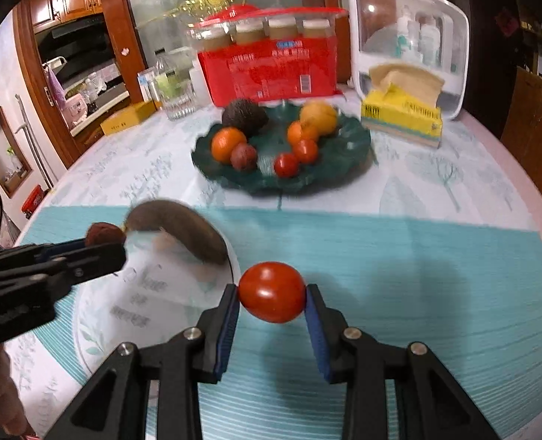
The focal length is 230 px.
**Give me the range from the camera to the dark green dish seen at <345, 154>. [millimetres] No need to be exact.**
~258 millimeters.

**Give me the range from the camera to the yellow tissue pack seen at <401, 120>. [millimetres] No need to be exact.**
~283 millimeters.

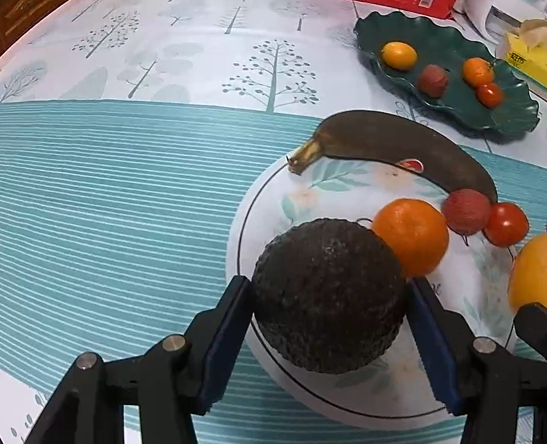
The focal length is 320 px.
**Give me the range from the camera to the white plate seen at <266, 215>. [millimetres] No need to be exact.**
~193 millimeters.

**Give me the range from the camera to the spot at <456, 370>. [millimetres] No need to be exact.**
~63 millimeters.

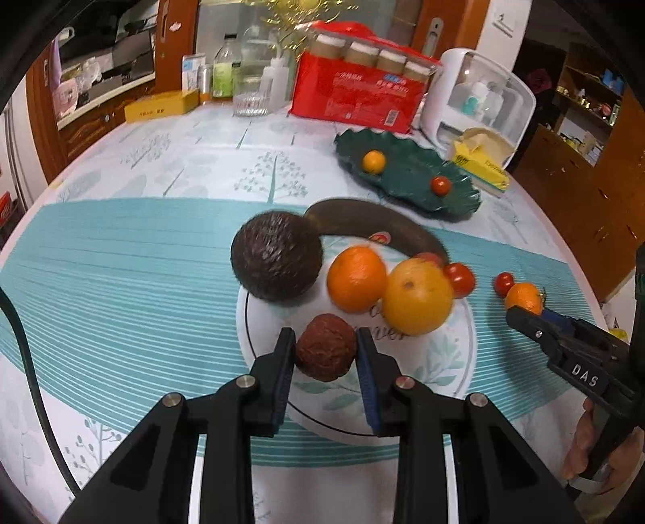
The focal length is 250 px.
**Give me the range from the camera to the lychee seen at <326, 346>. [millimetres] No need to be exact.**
~103 millimeters.

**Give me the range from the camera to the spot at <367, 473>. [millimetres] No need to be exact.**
~112 millimeters.

